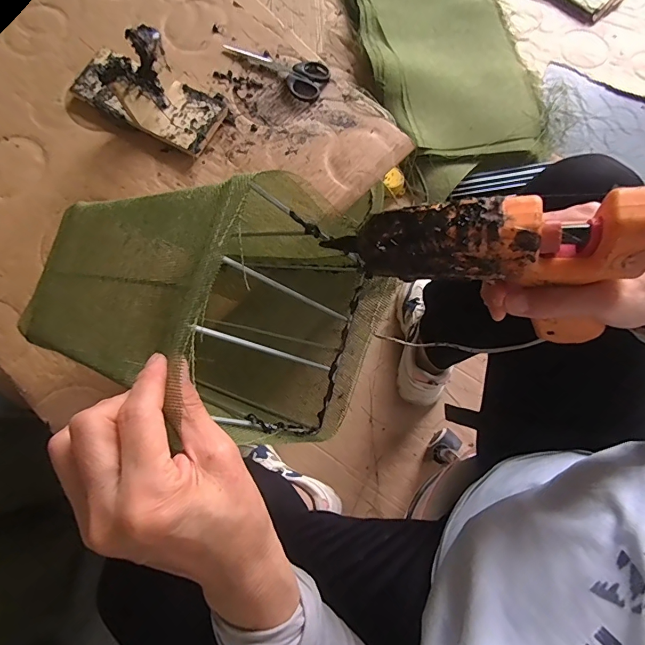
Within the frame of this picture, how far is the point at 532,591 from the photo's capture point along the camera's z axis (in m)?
0.255

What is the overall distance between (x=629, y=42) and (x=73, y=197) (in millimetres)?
1304

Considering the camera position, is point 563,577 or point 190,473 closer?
point 190,473

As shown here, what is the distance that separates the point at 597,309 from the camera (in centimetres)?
23.9

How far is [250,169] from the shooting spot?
534 mm

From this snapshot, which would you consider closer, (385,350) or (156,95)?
(156,95)

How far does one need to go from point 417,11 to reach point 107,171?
0.881m

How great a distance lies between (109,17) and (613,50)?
1.128 metres

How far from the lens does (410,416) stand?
0.781 meters

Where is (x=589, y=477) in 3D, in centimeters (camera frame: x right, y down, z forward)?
(19.9, 11.6, 30.3)

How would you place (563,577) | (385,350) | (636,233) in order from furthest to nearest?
(385,350)
(563,577)
(636,233)

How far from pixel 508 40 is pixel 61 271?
3.647 feet

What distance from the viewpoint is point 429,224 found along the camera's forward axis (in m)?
0.236

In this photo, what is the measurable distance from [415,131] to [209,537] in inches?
35.04

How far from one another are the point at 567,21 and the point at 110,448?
1361mm

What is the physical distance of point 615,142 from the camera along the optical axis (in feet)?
3.114

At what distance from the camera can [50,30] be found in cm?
58.2

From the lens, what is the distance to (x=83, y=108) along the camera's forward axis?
1.798 ft

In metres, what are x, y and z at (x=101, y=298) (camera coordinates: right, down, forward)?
(-0.161, -0.018, 0.296)

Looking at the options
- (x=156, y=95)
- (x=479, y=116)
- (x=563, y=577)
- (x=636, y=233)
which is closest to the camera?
(x=636, y=233)

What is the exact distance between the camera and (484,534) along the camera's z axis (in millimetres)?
307

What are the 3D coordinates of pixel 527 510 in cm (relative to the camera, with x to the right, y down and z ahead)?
(15.3, 14.0, 30.4)
